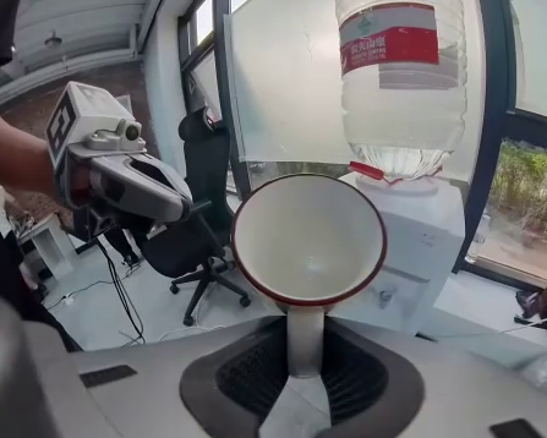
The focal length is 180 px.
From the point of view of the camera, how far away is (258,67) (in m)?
1.14

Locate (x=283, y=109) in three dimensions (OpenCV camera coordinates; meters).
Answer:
(0.045, -0.730, 1.137)

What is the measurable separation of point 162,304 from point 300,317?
1575 millimetres

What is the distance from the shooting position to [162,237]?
1150 mm

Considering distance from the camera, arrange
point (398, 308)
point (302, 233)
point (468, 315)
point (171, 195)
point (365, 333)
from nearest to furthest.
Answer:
1. point (365, 333)
2. point (302, 233)
3. point (171, 195)
4. point (398, 308)
5. point (468, 315)

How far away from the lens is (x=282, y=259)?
3.98 inches

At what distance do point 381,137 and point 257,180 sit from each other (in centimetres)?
149.7

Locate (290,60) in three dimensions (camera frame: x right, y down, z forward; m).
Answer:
(0.065, -0.977, 0.942)

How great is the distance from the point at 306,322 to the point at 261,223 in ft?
0.20

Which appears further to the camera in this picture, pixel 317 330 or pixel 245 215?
pixel 245 215

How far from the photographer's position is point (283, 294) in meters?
0.09

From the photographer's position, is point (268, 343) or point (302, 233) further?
point (302, 233)

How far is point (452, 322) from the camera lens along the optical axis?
439 mm

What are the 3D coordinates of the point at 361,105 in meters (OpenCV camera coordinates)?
(0.145, -0.200, 0.268)

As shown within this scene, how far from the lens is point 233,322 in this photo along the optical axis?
41.64 inches

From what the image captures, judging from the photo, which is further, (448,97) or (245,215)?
(448,97)

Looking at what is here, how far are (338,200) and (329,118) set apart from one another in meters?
1.01

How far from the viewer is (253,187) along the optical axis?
1.80 meters

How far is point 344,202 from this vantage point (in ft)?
0.35

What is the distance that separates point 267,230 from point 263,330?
0.177ft

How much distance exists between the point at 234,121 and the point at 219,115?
0.25m

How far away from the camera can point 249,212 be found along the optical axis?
109 mm

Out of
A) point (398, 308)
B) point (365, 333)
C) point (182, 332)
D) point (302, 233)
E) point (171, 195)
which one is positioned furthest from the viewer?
point (182, 332)
